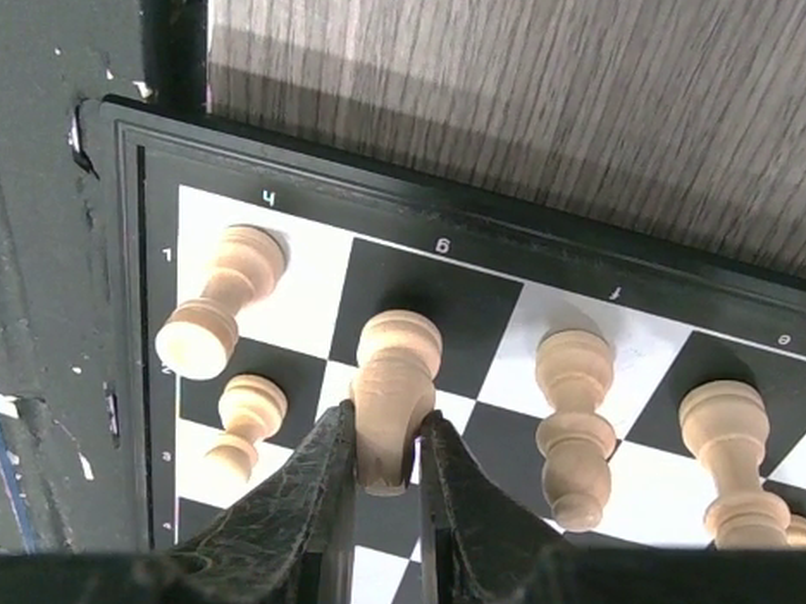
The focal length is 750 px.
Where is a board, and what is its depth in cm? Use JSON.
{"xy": [512, 271], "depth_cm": 14.8}
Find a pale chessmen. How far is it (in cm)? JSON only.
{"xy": [197, 338], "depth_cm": 13.1}
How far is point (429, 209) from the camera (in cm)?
14.2
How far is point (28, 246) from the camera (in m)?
0.191
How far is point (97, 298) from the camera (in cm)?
19.9
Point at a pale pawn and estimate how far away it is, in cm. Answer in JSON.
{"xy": [400, 343], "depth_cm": 15.2}
